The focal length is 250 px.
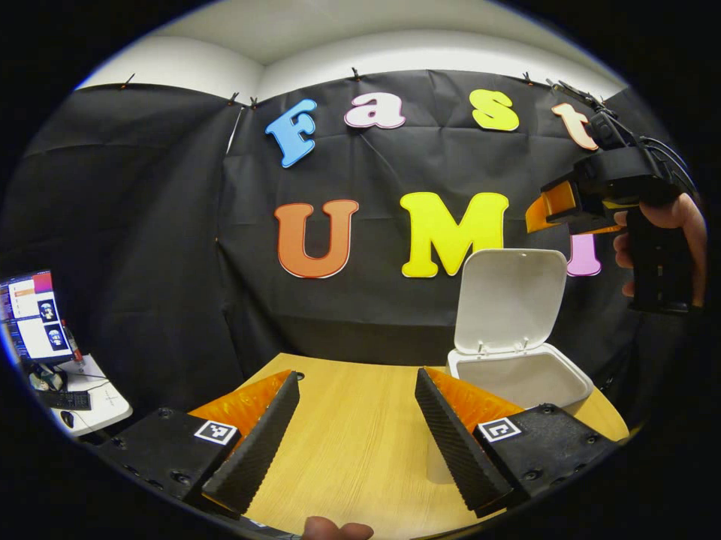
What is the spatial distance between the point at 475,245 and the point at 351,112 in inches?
26.65

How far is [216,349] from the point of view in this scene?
2.445 ft

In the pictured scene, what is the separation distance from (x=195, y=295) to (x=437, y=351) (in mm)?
860

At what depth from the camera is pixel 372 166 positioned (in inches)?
28.14

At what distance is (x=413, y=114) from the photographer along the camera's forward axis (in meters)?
0.668

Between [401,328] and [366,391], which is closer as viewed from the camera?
[366,391]

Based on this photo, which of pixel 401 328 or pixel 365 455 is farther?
pixel 401 328

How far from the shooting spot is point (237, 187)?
2.486ft

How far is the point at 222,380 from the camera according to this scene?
2.436ft

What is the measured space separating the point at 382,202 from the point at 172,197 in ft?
2.337

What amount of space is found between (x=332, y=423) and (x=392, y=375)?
29.3 centimetres

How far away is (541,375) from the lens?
0.277 m

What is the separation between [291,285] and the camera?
780 mm

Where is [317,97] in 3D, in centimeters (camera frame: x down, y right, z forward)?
(-76.8, -16.8, 70.0)

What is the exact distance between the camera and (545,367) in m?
0.272

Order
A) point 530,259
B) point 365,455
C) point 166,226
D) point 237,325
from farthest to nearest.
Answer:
point 237,325 > point 166,226 > point 365,455 > point 530,259

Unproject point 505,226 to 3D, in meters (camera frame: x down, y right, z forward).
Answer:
(-0.157, 0.459, 0.650)

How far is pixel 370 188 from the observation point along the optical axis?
721 mm

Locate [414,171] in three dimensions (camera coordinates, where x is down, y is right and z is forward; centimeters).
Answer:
(-35.5, 17.2, 68.8)

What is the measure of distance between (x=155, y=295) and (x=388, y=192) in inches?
32.86

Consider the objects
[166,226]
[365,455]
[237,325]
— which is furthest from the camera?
[237,325]

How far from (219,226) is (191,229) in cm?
12.4

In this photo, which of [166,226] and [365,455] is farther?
[166,226]
